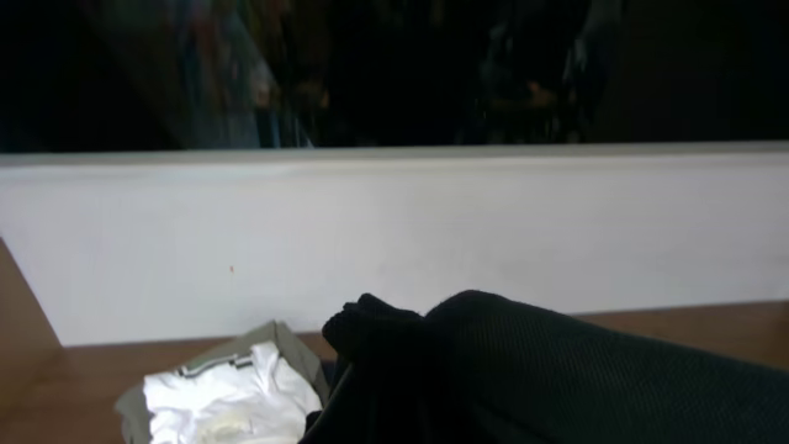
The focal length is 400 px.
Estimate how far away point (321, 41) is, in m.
0.639
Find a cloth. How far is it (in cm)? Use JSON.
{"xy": [242, 401], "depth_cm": 57.4}
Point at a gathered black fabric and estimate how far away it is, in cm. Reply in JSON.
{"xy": [437, 395], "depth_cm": 6.8}
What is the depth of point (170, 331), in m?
0.790
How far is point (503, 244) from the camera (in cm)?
77.8
